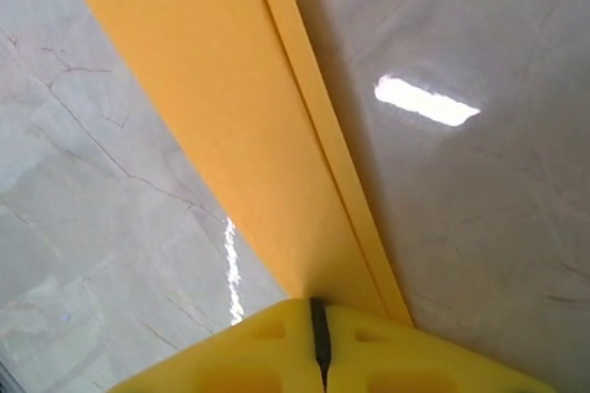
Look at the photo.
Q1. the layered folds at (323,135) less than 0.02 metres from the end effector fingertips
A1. No

